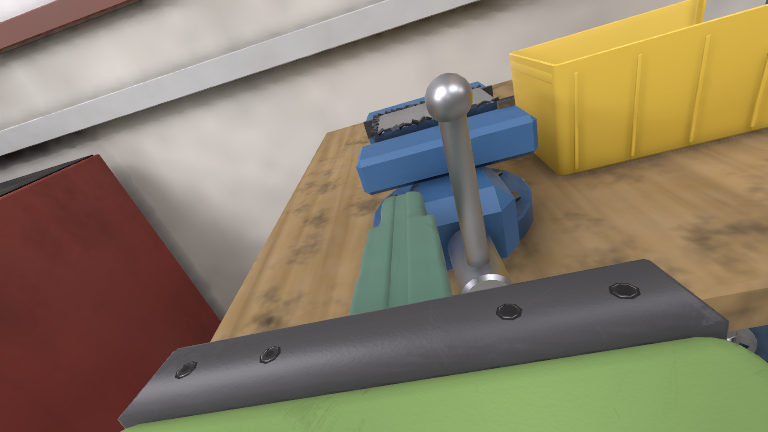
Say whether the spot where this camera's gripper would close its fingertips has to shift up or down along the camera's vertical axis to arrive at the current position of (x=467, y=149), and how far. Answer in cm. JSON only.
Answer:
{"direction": "up", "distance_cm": 2.8}

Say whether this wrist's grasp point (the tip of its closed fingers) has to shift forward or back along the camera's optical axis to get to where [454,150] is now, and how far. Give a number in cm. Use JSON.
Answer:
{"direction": "back", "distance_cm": 3.9}

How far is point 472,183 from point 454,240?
61 millimetres

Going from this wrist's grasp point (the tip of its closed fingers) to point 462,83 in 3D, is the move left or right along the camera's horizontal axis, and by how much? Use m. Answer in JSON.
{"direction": "right", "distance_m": 0.018}

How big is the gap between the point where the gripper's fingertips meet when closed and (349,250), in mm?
208

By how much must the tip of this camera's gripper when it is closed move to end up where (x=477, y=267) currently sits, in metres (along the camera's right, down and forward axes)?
(0.036, 0.028, -0.009)

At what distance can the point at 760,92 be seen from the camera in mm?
335

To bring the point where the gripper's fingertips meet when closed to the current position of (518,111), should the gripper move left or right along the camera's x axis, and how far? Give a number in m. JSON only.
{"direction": "right", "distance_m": 0.080}

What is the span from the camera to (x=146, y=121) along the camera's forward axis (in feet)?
3.17

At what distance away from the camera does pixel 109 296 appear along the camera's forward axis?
891 millimetres

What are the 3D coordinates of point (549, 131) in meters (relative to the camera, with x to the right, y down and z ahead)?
(0.187, -0.096, 0.383)

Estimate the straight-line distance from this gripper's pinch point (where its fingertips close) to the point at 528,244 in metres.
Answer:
0.17

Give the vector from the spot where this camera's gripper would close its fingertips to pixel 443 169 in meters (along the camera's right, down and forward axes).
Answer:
(0.029, -0.031, 0.051)

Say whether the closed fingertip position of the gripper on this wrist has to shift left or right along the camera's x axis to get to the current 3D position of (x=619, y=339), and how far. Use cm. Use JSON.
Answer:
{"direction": "right", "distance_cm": 2.5}

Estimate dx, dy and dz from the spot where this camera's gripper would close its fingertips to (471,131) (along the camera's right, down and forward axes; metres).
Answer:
(0.046, -0.056, 0.041)

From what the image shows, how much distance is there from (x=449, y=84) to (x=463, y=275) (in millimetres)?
97

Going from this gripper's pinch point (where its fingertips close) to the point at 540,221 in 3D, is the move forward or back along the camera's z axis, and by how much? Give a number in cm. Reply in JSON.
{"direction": "forward", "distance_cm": 14.6}

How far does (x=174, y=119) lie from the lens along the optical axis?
962 mm

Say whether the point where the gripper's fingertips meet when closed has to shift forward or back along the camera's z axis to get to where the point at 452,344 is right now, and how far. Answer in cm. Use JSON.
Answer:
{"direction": "back", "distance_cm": 12.4}
